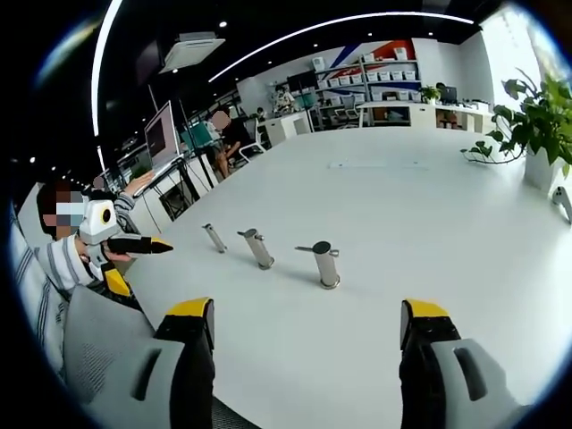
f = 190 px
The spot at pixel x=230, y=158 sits 2.331 meters from the camera.
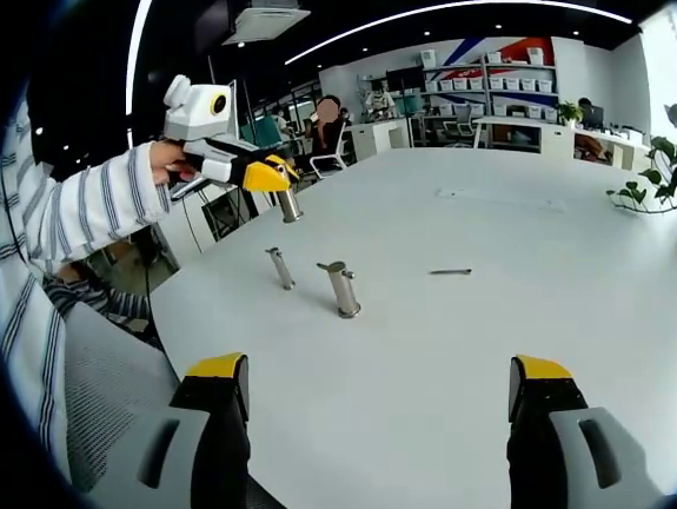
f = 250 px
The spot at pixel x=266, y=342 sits 0.271 meters from the camera.
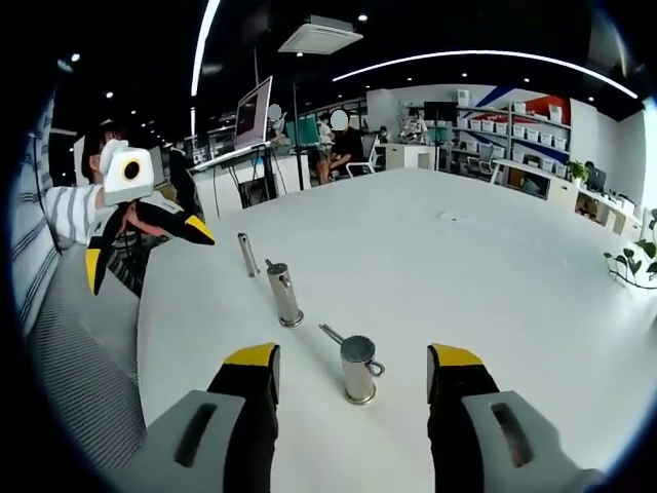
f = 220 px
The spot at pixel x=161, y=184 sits 3.513 meters from the camera.
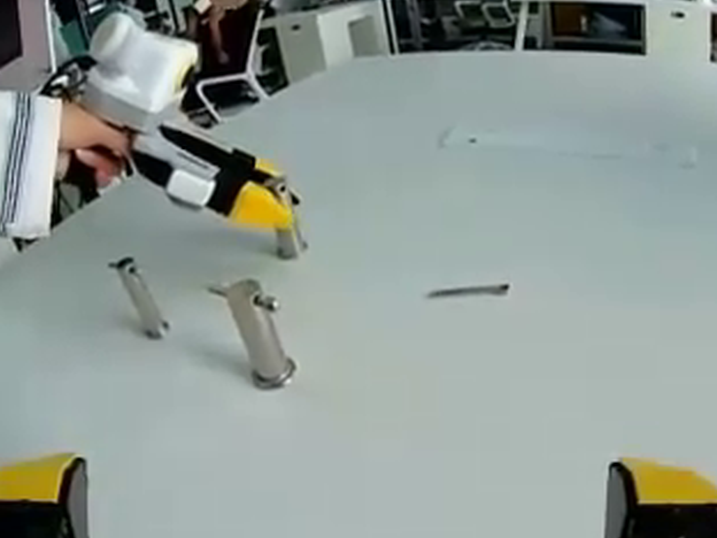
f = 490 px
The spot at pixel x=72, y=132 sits 0.288 meters from the camera.
